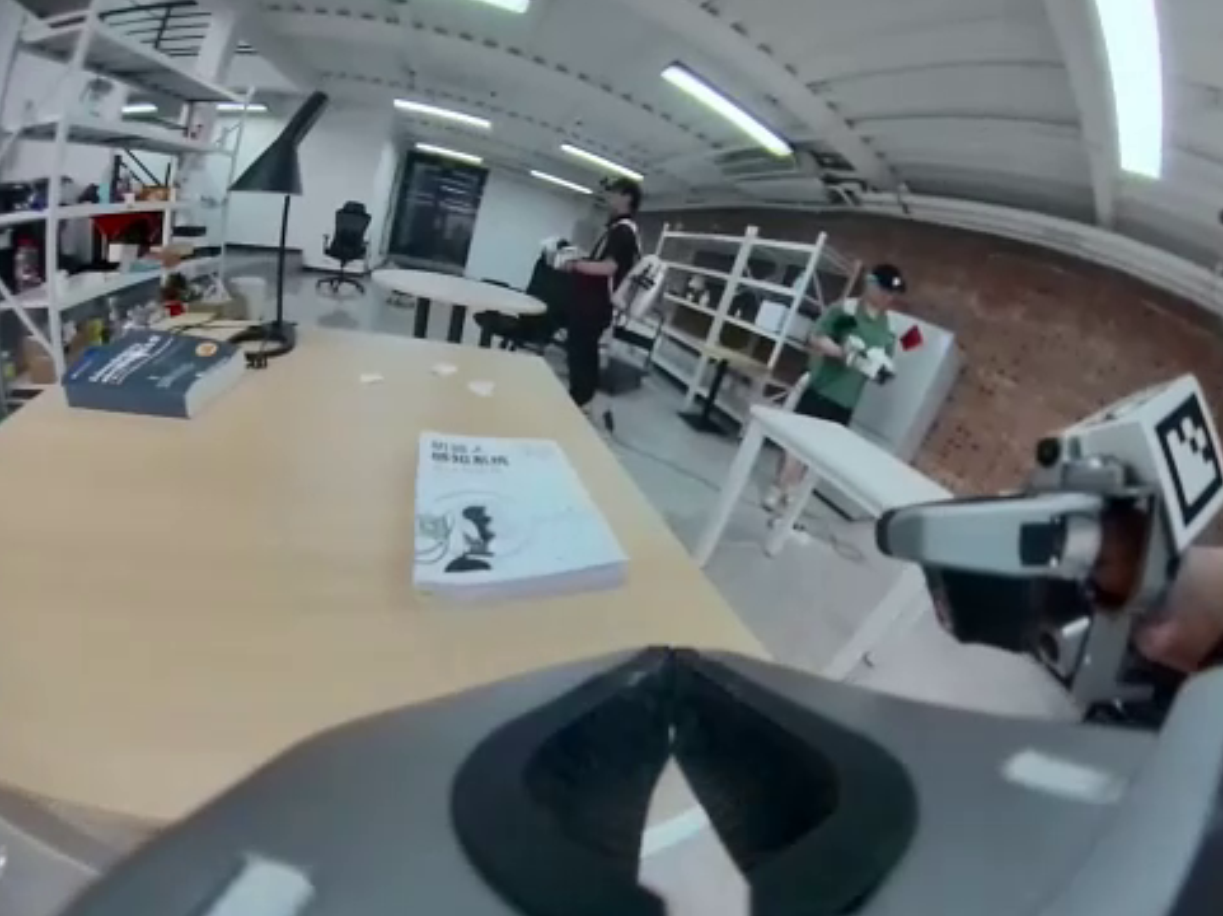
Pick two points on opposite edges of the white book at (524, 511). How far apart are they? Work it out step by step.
True size ≈ 19.2 cm
Edge pixels: (415, 511), (598, 511)
Size in the image = 598 − 415 = 183 px
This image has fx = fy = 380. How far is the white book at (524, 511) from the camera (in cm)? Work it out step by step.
Distance = focal length × true size ÷ size in the image = 380 × 19.2 ÷ 183 = 39.9 cm
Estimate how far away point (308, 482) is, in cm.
32.8
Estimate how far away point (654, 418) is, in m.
3.261
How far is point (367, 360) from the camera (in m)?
0.633
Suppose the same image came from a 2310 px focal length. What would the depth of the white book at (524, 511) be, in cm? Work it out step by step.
Distance = focal length × true size ÷ size in the image = 2310 × 19.2 ÷ 183 = 242.4 cm
